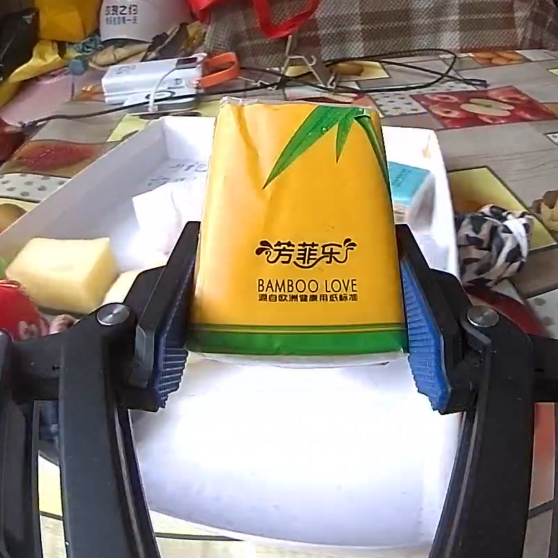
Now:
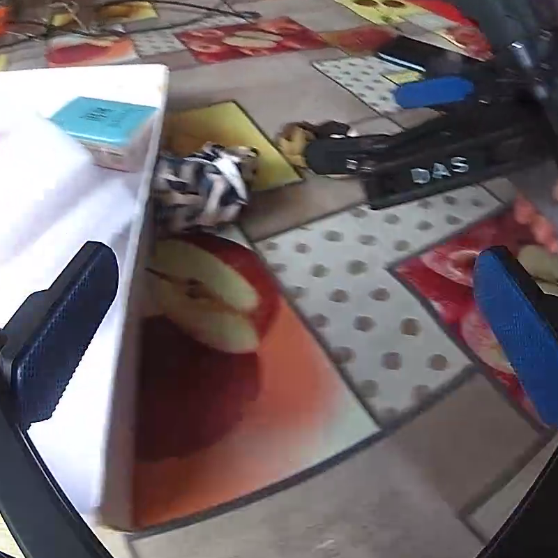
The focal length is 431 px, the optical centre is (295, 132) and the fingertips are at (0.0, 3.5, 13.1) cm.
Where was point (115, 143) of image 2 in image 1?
[400, 201]
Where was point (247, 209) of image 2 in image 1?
[522, 267]
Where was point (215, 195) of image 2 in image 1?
[504, 252]
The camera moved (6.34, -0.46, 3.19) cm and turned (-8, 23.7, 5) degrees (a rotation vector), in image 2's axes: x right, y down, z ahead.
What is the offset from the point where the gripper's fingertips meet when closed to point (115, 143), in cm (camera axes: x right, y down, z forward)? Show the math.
Same point in image 1: (400, 201)
Lens distortion: too large to triangulate
Depth by eye ≈ 24.3 cm
Right of the camera ≈ -10.8 cm
Down from the camera ≈ 0.6 cm
From the fingertips = (right, down, depth) − fingertips = (-10.8, 0.6, 24.3) − (0.0, 3.5, 13.1) = (-10.8, -2.9, 11.2) cm
Between the fingers? no
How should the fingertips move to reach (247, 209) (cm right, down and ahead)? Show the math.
Same point in image 1: (522, 267)
Lens distortion: too large to triangulate
Depth by eye ≈ 24.7 cm
Right of the camera = (x − centre x) × depth / focal length = (247 − 295) × 24.7 / 431 = -2.8 cm
Down from the camera = (y − centre y) × depth / focal length = (209 − 132) × 24.7 / 431 = 4.4 cm
From the fingertips = (right, down, depth) − fingertips = (-2.8, 4.4, 24.7) − (0.0, 3.5, 13.1) = (-2.8, 0.9, 11.6) cm
Between the fingers? no
